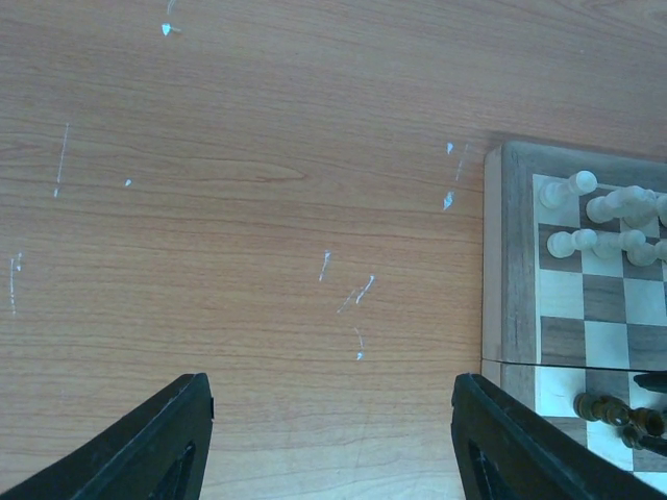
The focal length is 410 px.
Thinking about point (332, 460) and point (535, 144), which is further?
point (535, 144)

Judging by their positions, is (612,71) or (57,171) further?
(612,71)

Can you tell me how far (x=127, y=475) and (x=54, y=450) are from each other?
210mm

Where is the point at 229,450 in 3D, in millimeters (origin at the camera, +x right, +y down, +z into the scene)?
(-57, 113, 231)

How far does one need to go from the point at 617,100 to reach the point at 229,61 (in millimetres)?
298

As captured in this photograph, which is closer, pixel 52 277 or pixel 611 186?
pixel 52 277

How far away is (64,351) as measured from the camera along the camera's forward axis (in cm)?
22.5

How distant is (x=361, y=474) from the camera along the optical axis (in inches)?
9.47

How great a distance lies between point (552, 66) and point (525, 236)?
0.15 m

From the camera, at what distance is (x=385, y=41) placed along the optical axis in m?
0.29

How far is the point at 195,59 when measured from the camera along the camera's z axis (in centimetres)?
26.6

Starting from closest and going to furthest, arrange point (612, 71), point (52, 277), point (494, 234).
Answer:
point (52, 277) < point (494, 234) < point (612, 71)

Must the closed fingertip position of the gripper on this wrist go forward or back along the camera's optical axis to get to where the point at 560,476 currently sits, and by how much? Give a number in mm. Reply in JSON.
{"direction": "back", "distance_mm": 43}

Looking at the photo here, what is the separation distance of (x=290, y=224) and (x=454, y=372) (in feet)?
0.46

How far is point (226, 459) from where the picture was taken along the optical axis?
0.23m

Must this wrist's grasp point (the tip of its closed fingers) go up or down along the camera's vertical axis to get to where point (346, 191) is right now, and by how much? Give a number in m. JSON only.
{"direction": "up", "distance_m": 0.074}

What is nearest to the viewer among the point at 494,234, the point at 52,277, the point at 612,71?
the point at 52,277

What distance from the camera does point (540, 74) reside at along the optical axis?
310 mm

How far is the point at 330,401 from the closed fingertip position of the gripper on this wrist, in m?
0.16

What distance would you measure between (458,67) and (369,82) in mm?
71

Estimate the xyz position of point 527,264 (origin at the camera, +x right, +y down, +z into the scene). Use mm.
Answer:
(124, 8, 253)

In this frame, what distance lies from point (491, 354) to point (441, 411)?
0.156 feet

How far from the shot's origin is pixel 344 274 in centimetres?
25.9

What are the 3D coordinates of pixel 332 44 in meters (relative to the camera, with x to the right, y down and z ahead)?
(0.002, -0.146, 0.285)

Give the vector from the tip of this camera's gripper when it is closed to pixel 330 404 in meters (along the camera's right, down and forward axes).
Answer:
(0.000, 0.057, 0.149)

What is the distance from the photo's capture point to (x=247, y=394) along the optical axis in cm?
23.8

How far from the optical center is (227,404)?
0.23m
